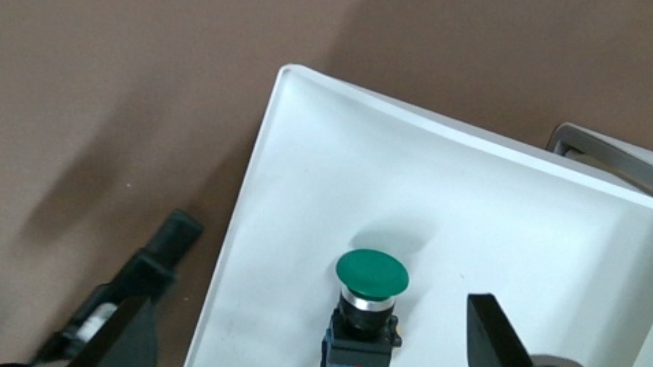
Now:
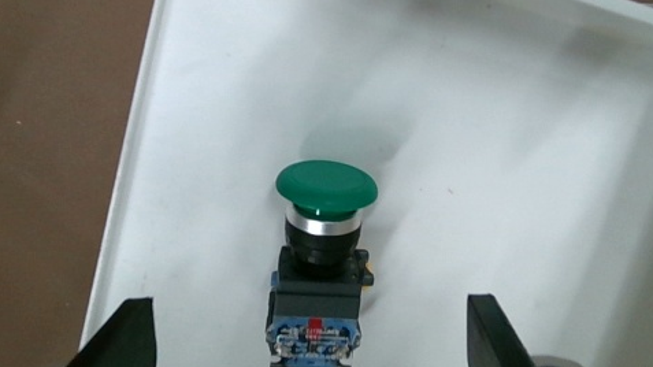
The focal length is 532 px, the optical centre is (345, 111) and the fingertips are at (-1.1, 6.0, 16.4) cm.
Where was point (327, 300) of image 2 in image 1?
[366, 355]
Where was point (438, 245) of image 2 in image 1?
[451, 316]
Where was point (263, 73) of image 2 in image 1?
[330, 185]
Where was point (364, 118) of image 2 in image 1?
[401, 221]
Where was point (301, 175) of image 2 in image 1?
[354, 264]
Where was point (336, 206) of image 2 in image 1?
[378, 291]
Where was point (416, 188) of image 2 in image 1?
[436, 272]
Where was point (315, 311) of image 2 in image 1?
[357, 362]
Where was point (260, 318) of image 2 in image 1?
[313, 359]
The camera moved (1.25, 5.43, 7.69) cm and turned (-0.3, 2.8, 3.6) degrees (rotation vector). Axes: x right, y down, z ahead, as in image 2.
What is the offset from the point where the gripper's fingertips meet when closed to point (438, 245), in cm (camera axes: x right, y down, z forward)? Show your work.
Same point in image 1: (451, 316)
Lens distortion: small
Without the rotation = (451, 316) rotated by (0.3, -2.8, -3.6) degrees = (436, 305)
Parallax in y = 305 - 245 = 60 px
Pixels from centre = 305 - 111 = 194 px
Depth = (focal length * move down - pixels from centre * move ahead) / parallax = (532 * 5.43 - 194 * 7.69) / 60 = (2888.76 - 1491.86) / 60 = 1396.9 / 60 = 23.3 cm
Right of the camera = (x - centre x) * depth / focal length = (438 - 345) * 23.3 / 532 = 4.1 cm
Down from the camera = (y - centre y) * depth / focal length = (245 - 111) * 23.3 / 532 = 5.9 cm
Offset = (right, down, depth) - fingertips = (4.1, 5.9, 23.3) - (-1.1, 6.0, 16.4) = (5.2, -0.1, 6.9) cm
Between the fingers? no
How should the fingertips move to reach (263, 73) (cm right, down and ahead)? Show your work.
Same point in image 1: (330, 185)
Lens distortion: small
Without the rotation = (330, 185) rotated by (0.3, -2.8, -3.6) degrees = (309, 184)
Parallax in y = 184 - 73 = 111 px
Pixels from centre = 184 - 111 = 73 px
Depth = (focal length * move down - pixels from centre * move ahead) / parallax = (532 * 5.43 - 73 * 7.69) / 111 = (2888.76 - 561.37) / 111 = 2327.39 / 111 = 21.0 cm
Right of the camera = (x - centre x) * depth / focal length = (263 - 345) * 21.0 / 532 = -3.2 cm
Down from the camera = (y - centre y) * depth / focal length = (73 - 111) * 21.0 / 532 = -1.5 cm
Offset = (right, down, depth) - fingertips = (-3.2, -1.5, 21.0) - (-1.1, 6.0, 16.4) = (-2.1, -7.5, 4.6) cm
Between the fingers? no
